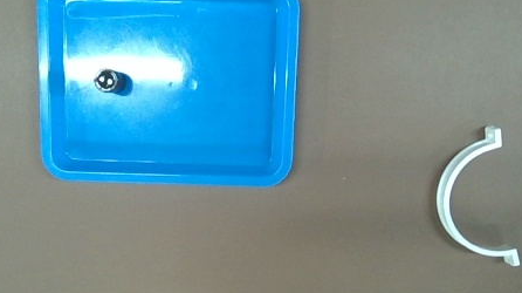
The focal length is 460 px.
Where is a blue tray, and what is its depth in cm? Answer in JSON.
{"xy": [194, 53], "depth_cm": 60.7}
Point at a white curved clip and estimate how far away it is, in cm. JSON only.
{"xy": [493, 135], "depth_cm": 60.6}
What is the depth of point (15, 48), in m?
0.606
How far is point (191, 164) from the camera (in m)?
0.628
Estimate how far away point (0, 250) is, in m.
0.646
